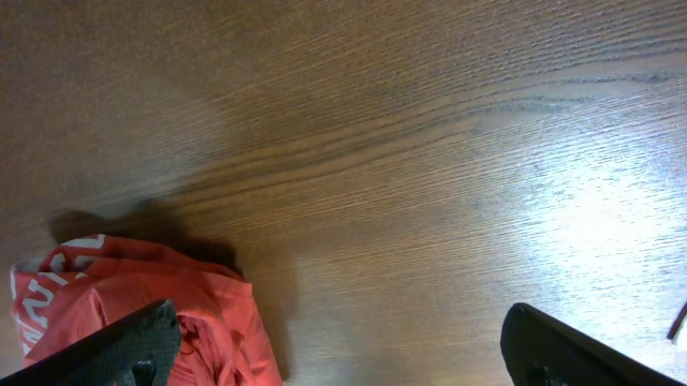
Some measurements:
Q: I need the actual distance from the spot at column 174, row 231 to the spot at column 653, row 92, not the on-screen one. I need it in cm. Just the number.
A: 32.7
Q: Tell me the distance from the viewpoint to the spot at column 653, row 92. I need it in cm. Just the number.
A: 18.6
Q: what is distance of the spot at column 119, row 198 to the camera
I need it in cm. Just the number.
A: 27.1
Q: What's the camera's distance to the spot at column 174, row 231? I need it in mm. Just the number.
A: 279
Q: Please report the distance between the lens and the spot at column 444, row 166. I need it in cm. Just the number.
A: 22.2
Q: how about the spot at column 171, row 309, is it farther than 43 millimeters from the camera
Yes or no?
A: Yes
